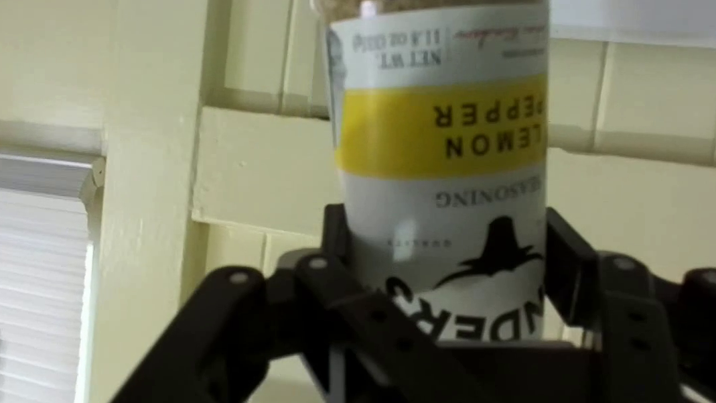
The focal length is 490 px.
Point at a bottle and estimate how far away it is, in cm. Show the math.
Pixel: (439, 202)
Opposite edges: (332, 137), (547, 144)
Apparent size = √((547 − 332)² + (144 − 137)²) = 215 px
Real size ≈ 6.0 cm
Distance from the camera = focal length × real size / apparent size = 490 × 6.0 / 215 = 13.7 cm
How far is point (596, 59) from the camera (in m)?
0.36
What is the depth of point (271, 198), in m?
0.41
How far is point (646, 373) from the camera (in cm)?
7.8
